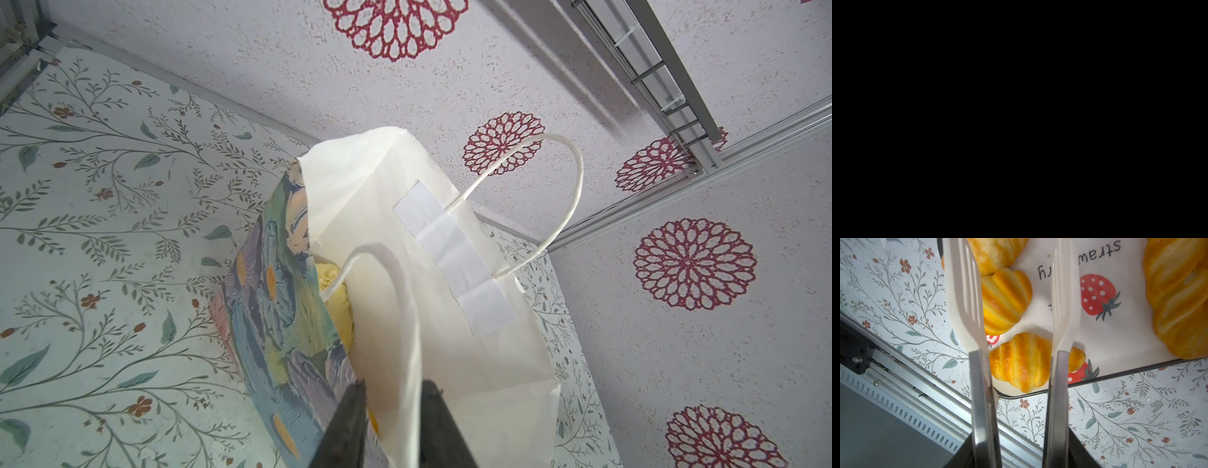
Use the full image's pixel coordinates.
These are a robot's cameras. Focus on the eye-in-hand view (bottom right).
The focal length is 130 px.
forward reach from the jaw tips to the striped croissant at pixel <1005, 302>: 9.8 cm
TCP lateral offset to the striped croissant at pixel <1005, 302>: 1.8 cm left
